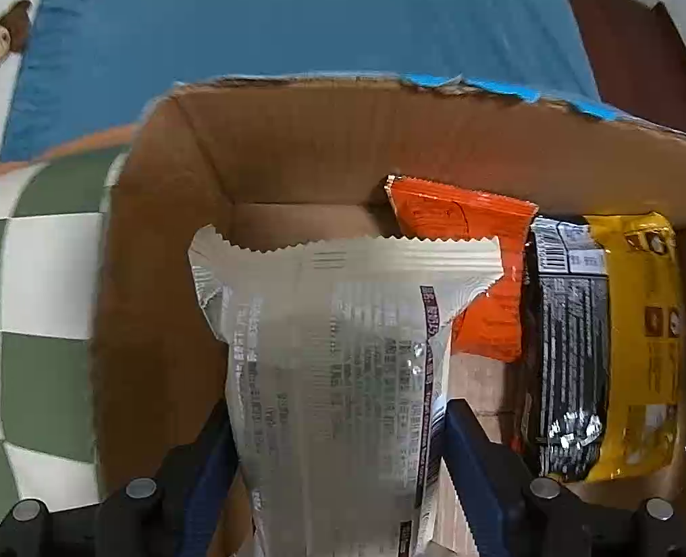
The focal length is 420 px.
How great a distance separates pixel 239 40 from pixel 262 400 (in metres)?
0.702

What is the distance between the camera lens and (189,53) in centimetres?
60.9

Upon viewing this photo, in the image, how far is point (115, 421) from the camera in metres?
0.112

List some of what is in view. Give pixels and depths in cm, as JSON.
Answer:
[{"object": "black-and-yellow packet", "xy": [606, 339], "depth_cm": 18.4}, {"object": "open cardboard box", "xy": [174, 258], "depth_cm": 15.6}, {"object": "silver snack packet", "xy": [336, 366], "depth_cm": 9.3}, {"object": "orange packet", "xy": [495, 301], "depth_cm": 18.6}]

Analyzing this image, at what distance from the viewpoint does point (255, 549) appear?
3.95 inches

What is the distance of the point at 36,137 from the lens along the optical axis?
1.878ft

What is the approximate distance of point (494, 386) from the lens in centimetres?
21.5

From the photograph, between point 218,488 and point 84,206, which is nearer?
point 218,488

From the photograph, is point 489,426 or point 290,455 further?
point 489,426

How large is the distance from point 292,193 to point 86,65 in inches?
27.38

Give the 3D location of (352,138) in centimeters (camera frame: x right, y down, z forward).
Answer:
(0.4, -5.7, 16.1)

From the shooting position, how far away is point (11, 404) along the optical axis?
192 mm

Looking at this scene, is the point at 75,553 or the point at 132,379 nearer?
the point at 75,553

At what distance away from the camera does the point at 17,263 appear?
204 mm

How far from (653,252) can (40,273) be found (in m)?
0.372

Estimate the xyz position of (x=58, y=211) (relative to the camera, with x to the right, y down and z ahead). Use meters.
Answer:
(-0.176, -0.044, 0.211)

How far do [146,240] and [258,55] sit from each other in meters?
0.605

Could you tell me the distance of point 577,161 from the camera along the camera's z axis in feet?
0.542
